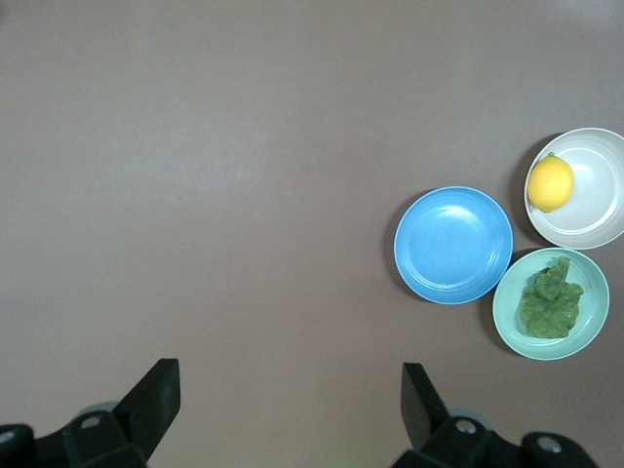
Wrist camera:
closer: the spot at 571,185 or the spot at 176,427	the spot at 571,185
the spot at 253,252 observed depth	64.8 cm
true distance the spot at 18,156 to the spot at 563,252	92.5 cm
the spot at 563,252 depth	62.4 cm
